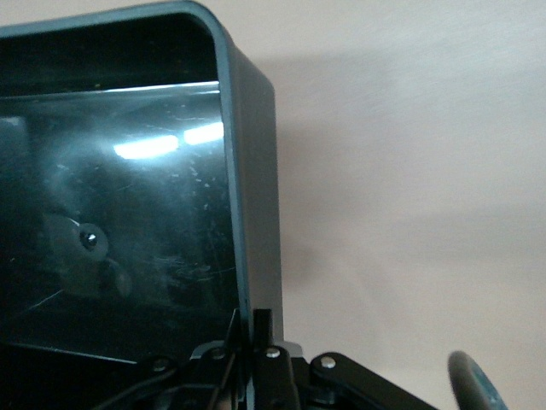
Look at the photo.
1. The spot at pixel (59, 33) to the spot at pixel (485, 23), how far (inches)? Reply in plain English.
Straight-line distance, the spot at pixel (59, 33) to the spot at pixel (485, 23): 9.0 in.
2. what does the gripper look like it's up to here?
It seems to be positioned right up against a dark bin-like object, though the exact task isn't clear.
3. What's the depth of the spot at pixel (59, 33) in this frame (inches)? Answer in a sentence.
The spot at pixel (59, 33) lies at roughly 4.5 in from the camera.
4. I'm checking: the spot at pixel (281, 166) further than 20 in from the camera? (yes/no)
no
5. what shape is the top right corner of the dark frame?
It's rounded.
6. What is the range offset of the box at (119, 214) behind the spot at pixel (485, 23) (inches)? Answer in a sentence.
The box at (119, 214) is farther from the camera than the spot at pixel (485, 23) by 1.6 in.
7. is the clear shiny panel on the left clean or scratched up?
It's scratched, with several light marks visible on it.
